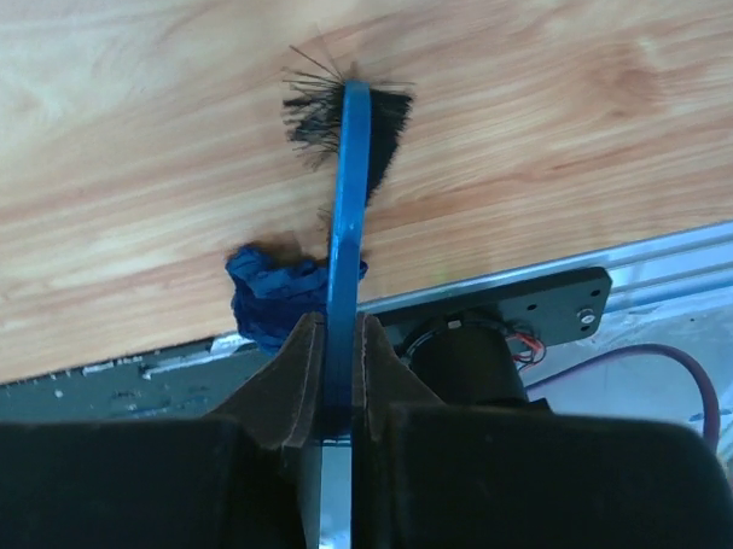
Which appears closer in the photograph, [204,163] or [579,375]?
[204,163]

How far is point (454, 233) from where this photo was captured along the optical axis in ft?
0.93

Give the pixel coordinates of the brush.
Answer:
(348,161)

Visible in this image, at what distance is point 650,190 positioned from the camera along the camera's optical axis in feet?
0.93

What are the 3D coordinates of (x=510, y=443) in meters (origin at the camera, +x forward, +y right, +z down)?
(0.033, 0.009, 0.011)

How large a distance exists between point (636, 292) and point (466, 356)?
0.14 meters

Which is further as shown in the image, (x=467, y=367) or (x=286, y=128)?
(x=467, y=367)

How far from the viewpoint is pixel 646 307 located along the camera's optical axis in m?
0.37

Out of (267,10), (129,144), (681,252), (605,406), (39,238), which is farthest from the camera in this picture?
(605,406)

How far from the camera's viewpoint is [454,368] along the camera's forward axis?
30.0 centimetres

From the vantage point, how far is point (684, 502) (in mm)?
32

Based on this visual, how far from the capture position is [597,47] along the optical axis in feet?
0.70

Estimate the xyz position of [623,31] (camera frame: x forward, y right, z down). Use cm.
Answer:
(21.0, 10.2, -9.7)

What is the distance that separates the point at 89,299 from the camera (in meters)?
0.28

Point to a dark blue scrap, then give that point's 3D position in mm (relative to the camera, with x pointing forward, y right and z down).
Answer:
[271,296], at (277, -52, 12)

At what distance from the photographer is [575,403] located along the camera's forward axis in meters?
0.47

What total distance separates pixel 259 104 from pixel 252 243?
0.262 ft

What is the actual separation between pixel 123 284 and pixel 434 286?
0.580 ft

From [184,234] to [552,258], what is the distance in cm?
21.1
